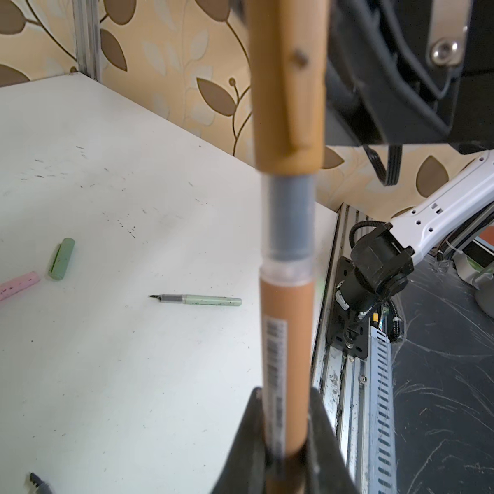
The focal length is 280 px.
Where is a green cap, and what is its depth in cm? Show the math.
Pixel: (62, 258)
Endpoints: (53, 280), (67, 237)
Apparent size = sqrt((67 - 53)^2 + (280 - 237)^2) = 45 px
Real size: about 5.8 cm
Depth = focal length * real size / apparent size = 280 * 5.8 / 45 = 36.1 cm
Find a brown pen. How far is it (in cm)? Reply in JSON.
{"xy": [286, 342], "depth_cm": 5.6}
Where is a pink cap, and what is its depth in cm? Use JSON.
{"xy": [5, 290], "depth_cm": 30.2}
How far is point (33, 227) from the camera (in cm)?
36.9
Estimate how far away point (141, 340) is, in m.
0.330
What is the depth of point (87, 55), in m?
0.671
